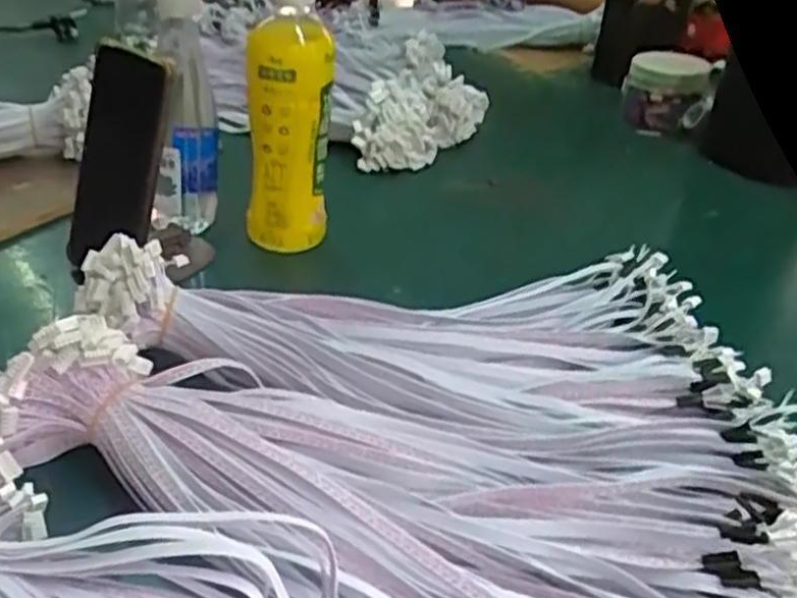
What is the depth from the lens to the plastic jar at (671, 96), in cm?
85.3
